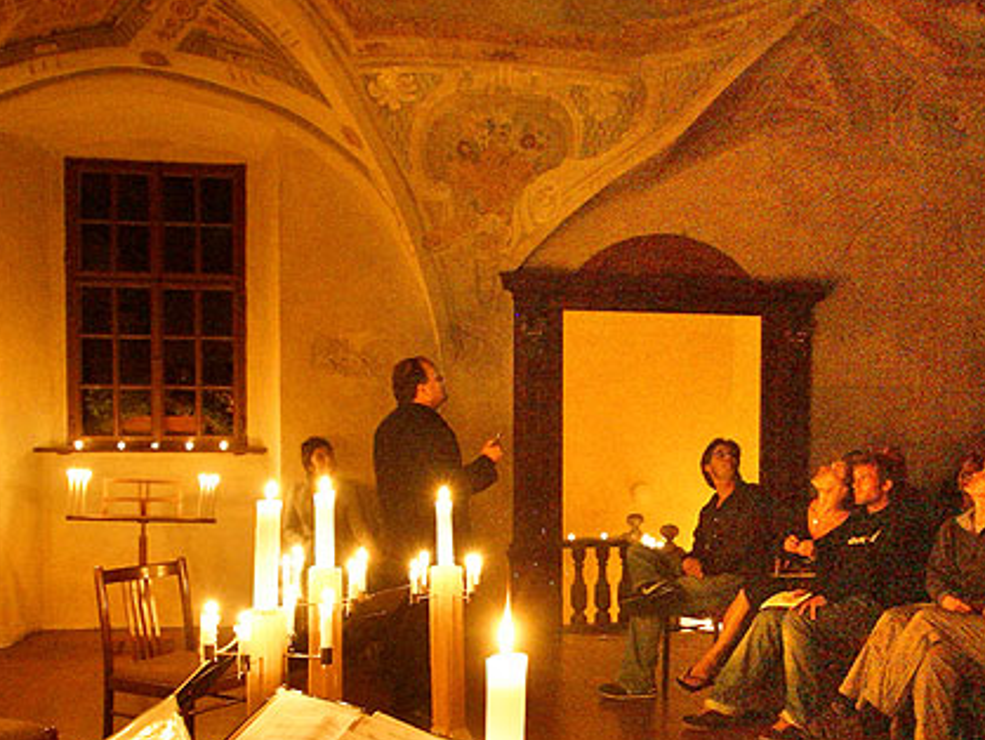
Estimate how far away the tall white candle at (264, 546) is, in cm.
300.3
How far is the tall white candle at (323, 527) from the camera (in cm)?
305.1
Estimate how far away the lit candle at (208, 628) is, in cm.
326.6
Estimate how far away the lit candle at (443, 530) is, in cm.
336.1
